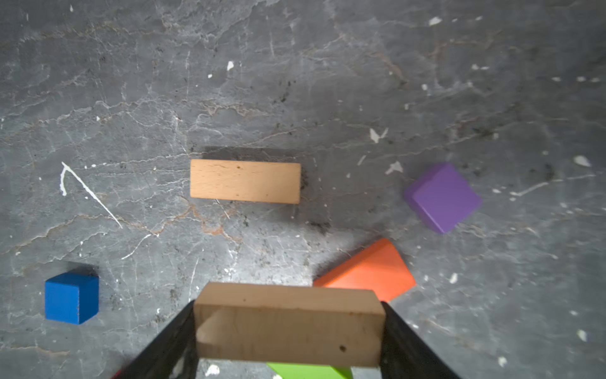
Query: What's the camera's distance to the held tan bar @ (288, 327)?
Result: Somewhere near 8.3 centimetres.
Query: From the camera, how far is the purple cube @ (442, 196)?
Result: Approximately 12.6 centimetres.
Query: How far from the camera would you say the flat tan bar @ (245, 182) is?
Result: 14.0 centimetres.
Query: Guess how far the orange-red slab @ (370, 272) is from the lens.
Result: It's roughly 13.4 centimetres from the lens.
